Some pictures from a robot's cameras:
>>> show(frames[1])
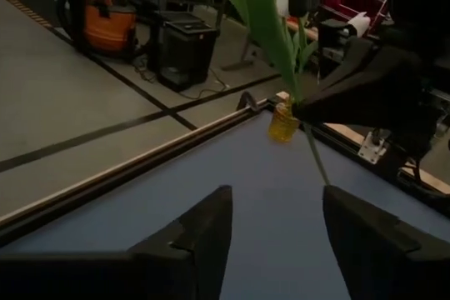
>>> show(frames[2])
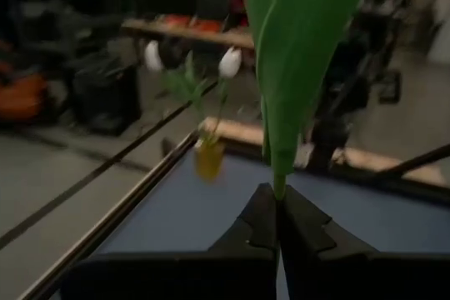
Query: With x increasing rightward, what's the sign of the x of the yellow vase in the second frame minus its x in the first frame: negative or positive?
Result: Negative.
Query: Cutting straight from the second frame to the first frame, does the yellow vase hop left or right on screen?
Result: Right.
